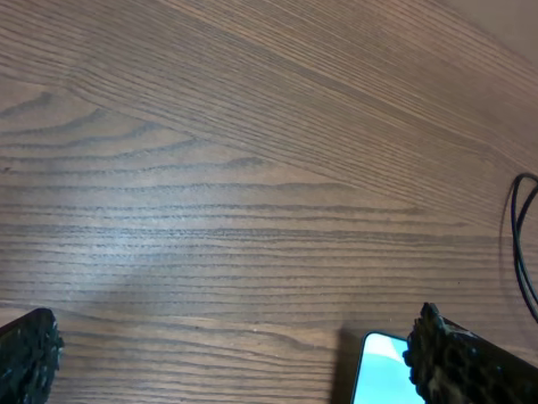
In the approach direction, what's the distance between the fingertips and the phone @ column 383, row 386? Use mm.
127 millimeters

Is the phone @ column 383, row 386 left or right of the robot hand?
Right

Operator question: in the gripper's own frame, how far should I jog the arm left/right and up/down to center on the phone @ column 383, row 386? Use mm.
Right 114 millimeters / down 190 millimeters

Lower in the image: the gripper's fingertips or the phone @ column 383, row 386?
The phone @ column 383, row 386

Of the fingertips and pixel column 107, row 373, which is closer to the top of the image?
The fingertips

